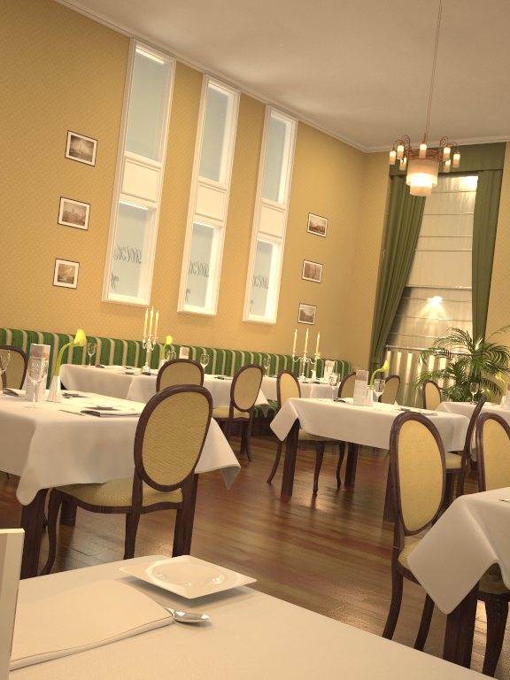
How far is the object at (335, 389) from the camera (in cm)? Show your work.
Edges: (331, 372), (331, 402)
Physical size ≈ 23.6 cm
Apparent size = 402 − 372 = 30 px
Focal length ≈ 790 px
Distance = focal length × physical size / apparent size = 790 × 23.6 / 30 = 621.5 cm
